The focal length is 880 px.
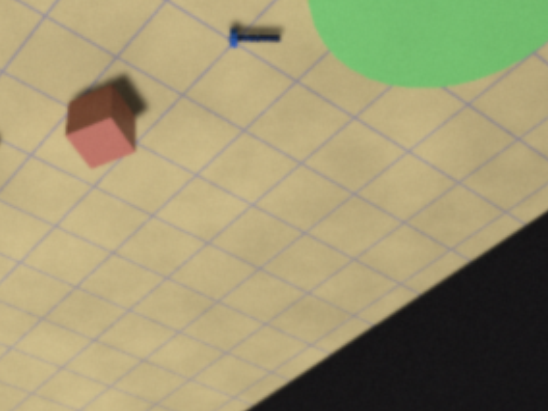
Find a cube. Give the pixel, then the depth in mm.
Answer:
[101, 126], 331 mm

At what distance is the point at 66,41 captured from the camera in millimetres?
325

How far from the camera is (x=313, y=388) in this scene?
0.817 meters

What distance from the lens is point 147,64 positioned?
1.107ft

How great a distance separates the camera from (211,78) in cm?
34.6

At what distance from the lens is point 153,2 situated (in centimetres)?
31.7

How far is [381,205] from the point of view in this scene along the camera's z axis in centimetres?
40.9

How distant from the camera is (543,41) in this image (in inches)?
13.60

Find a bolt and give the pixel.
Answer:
[251,37]
